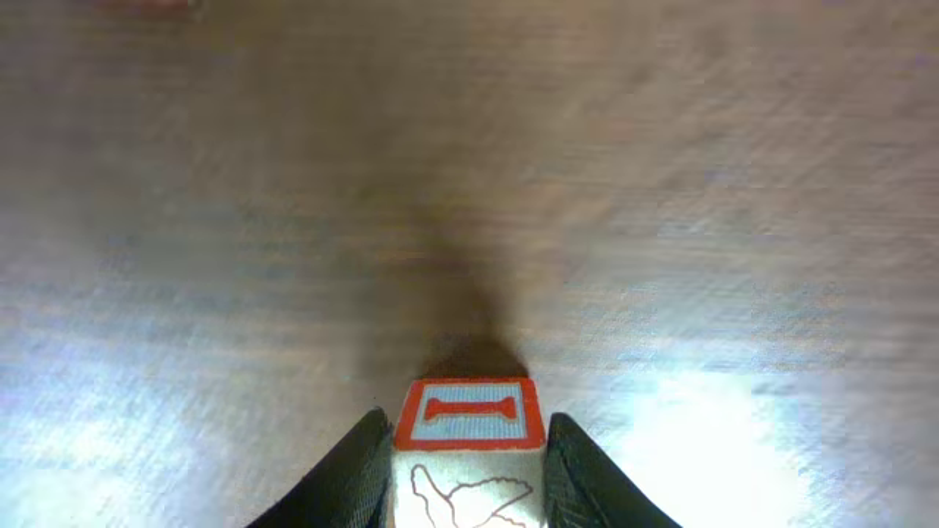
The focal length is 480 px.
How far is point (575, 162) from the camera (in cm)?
10.3
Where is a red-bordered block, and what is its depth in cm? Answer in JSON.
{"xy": [474, 412], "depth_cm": 9.6}
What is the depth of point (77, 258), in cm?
11.4
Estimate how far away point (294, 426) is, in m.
0.121
